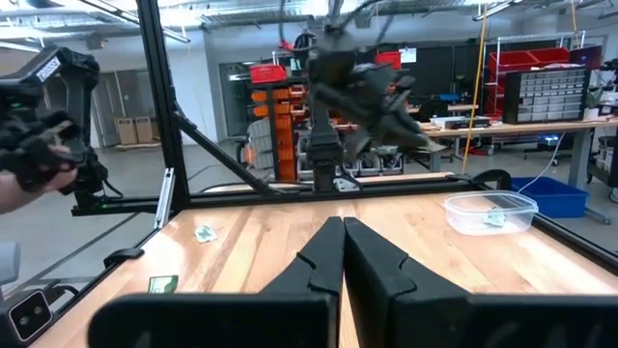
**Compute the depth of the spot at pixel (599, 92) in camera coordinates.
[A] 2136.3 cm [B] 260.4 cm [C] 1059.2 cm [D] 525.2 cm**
B

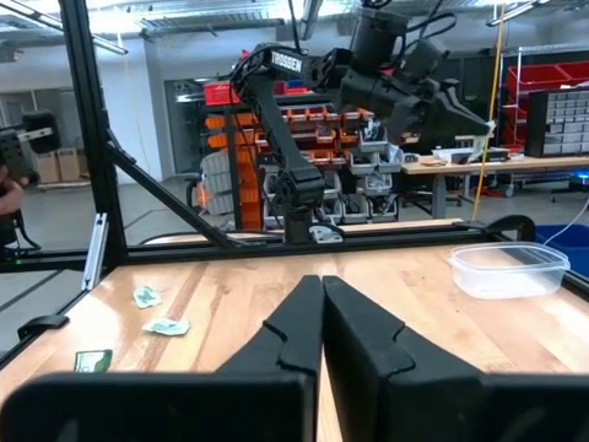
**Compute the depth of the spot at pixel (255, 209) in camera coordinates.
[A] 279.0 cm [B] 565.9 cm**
A

